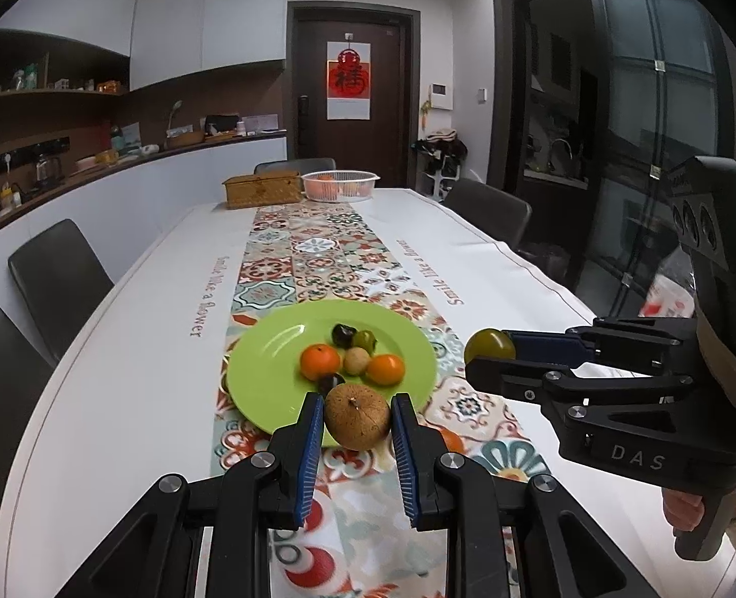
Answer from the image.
### Which of the round brown fruit located at (x=357, y=417) and the wooden box located at (x=263, y=188) is the camera farther from?
(1) the wooden box (2) the round brown fruit
1

### Guess how far the green plate located at (x=270, y=364) is from the lens.
(1) 514 mm (2) 323 mm (3) 817 mm (4) 204 mm
2

### Depth reading at the runner located at (x=330, y=263)?
(1) 371 mm (2) 572 mm (3) 241 mm (4) 880 mm
2

### Say the depth of the white basket located at (x=340, y=185).
(1) 945 mm (2) 615 mm
1

### Estimate depth: pixel (x=324, y=146).
(1) 4256 mm (2) 2197 mm
2

### Please compute the straight-line distance between the wooden box located at (x=263, y=188) and the round brown fruit located at (x=357, y=417).
(1) 3288 mm (2) 2204 mm (3) 1477 mm (4) 990 mm
4

